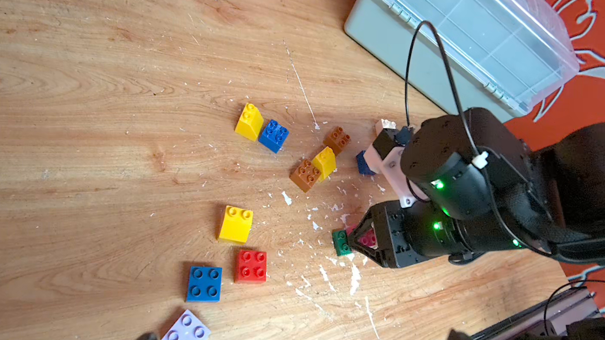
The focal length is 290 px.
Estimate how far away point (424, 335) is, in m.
0.40
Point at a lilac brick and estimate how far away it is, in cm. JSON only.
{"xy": [189, 332], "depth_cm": 27.0}
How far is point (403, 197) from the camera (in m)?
0.32
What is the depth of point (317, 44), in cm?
55.6
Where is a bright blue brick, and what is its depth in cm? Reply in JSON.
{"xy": [206, 277], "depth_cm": 29.5}
